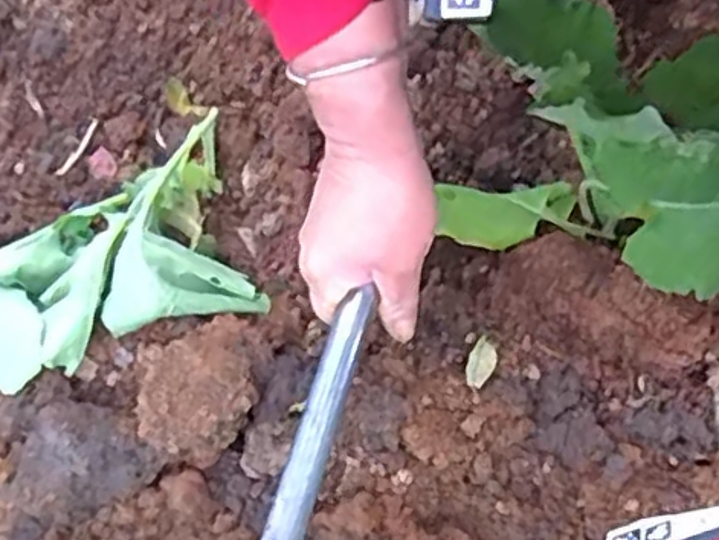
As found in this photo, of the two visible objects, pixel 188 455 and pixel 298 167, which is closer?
pixel 188 455

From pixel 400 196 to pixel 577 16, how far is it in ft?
0.538

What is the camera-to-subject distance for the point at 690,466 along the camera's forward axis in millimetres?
466

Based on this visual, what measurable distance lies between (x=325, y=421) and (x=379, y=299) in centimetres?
7.2

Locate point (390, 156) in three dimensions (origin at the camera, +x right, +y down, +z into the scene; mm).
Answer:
(15, -53, 419)

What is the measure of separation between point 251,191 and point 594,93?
266mm

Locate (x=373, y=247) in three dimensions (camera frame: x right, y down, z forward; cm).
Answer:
(0.7, -1.0, 43.7)

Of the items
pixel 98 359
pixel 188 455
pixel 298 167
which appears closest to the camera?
pixel 188 455

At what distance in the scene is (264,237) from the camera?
568mm

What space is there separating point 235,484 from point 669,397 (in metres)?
0.258

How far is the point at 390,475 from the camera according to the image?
0.487m

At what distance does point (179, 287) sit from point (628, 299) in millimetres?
256

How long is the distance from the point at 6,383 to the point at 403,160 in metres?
0.277

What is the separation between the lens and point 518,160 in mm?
635

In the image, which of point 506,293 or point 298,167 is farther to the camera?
point 298,167

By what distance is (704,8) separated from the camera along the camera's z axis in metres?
0.636

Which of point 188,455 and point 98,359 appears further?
point 98,359

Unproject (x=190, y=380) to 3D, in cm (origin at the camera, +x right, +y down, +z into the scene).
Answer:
(-9.2, 6.1, 46.8)

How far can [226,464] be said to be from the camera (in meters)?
0.490

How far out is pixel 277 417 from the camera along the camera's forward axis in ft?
1.614

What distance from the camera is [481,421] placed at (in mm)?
484

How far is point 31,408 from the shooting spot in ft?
1.628

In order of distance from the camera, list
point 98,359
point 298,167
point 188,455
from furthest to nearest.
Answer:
point 298,167, point 98,359, point 188,455
